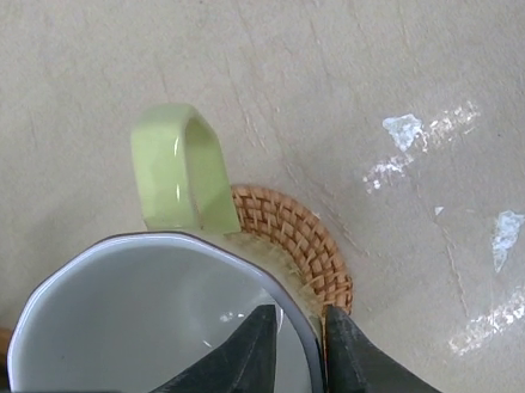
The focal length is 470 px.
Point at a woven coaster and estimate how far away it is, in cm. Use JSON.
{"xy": [272, 216], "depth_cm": 22.8}
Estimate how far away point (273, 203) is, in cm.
22.7
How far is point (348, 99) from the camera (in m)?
0.224
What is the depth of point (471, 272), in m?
0.229
